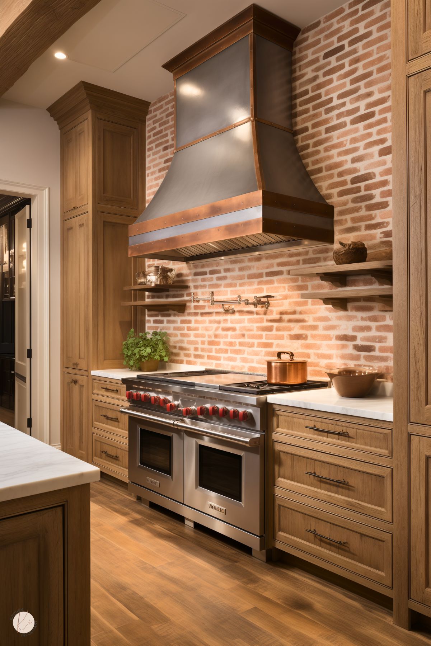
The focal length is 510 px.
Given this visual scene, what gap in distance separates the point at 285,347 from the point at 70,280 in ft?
7.61

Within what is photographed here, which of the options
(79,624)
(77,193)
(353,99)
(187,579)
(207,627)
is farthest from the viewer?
(77,193)

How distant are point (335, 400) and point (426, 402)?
21.4 inches

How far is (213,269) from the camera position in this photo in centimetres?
403

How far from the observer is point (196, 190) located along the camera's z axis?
3.40 m

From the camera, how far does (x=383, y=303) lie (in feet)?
9.29

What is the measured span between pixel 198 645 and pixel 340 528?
804 millimetres

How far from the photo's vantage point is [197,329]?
13.8 feet

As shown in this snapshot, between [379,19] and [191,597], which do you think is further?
[379,19]

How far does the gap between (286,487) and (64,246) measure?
129 inches

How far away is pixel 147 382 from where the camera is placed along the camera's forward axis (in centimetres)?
353

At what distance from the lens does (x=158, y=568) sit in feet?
8.69

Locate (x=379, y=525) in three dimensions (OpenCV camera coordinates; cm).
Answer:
(71, 88, 220)

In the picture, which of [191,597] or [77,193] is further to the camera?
[77,193]

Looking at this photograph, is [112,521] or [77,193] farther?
[77,193]

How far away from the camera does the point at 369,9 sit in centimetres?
294

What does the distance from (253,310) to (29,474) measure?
2.58 metres

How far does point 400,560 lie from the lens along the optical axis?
210 cm

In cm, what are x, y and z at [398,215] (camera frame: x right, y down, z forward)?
(77, -46, 215)

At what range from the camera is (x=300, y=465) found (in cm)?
255

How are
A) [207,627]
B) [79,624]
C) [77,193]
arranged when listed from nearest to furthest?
[79,624] < [207,627] < [77,193]

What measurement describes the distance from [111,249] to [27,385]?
1550mm

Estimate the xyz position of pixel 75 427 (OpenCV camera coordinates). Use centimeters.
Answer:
(-126, 95, 457)
